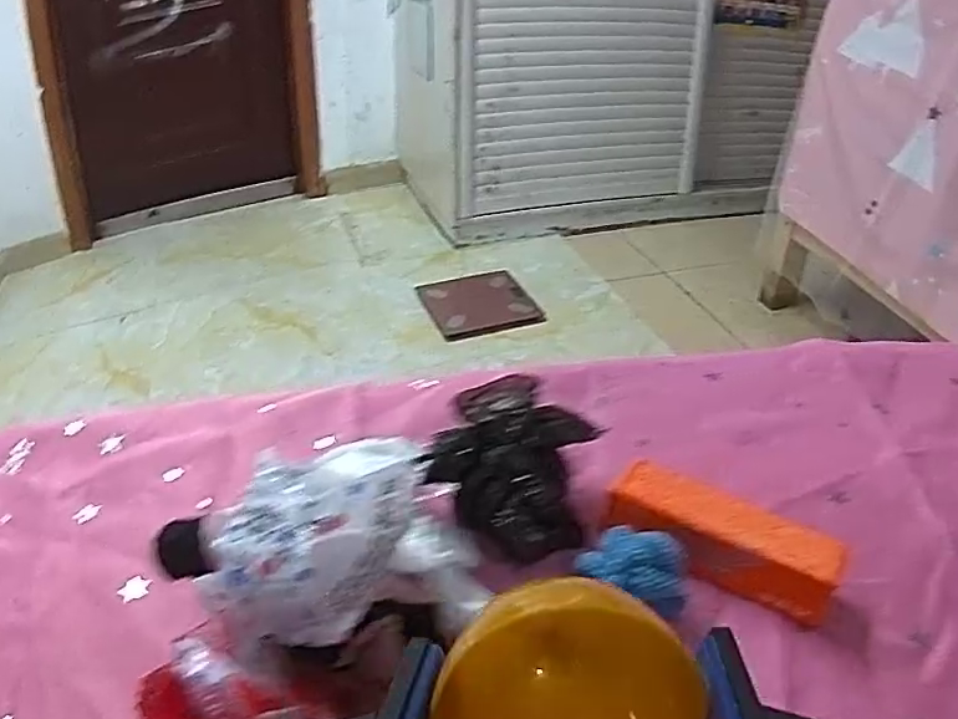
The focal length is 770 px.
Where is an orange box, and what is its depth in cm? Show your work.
Pixel: (732, 538)
Edge pixels: (608, 487), (836, 590)
Span in the image = √((836 − 608)² + (590 − 487)²) = 250 px
Real span ≈ 9.2 cm
Depth = focal length × real span / span in the image = 770 × 9.2 / 250 = 28.3 cm
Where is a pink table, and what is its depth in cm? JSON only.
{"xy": [937, 681], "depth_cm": 25.2}
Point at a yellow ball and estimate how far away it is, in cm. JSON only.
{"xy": [570, 705], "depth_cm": 10.5}
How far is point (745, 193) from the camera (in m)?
2.388
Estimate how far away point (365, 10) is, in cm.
203.6
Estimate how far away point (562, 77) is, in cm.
188.3
